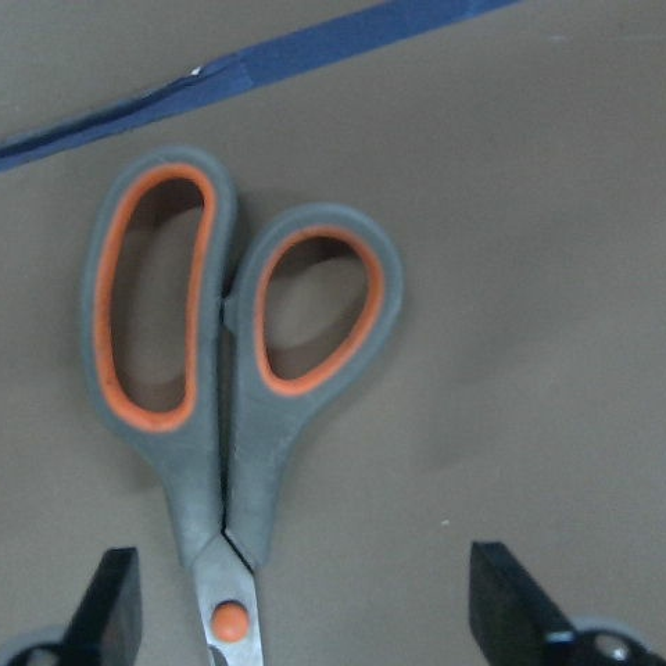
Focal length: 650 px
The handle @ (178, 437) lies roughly 1.8 inches from the fingertips.
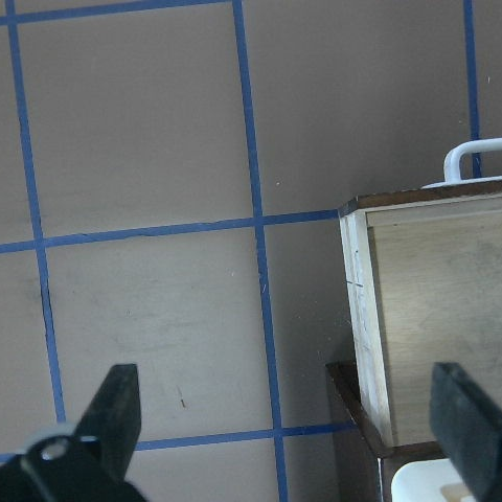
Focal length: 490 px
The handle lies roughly 11.0 inches from the fingertips.
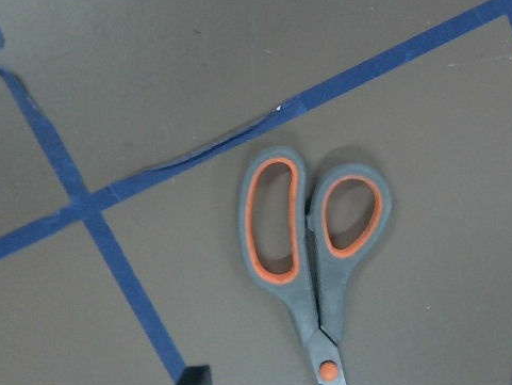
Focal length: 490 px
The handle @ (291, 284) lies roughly 3.8 inches from the fingertips.
